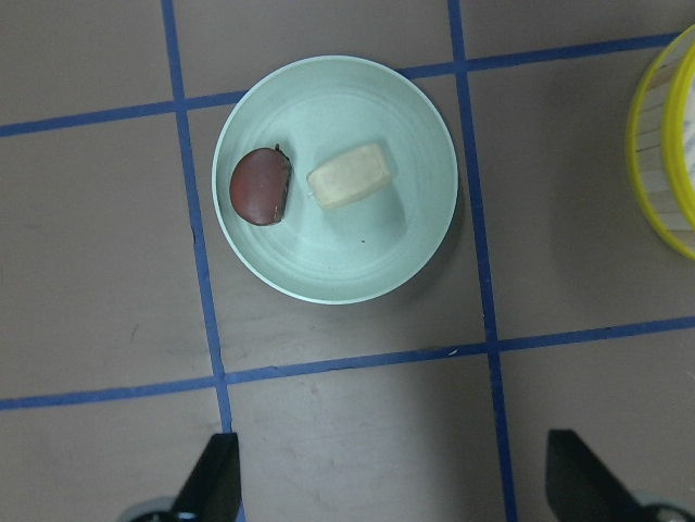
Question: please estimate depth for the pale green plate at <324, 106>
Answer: approx. 42.5 cm

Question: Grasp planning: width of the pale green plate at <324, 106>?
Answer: approx. 20.0 cm

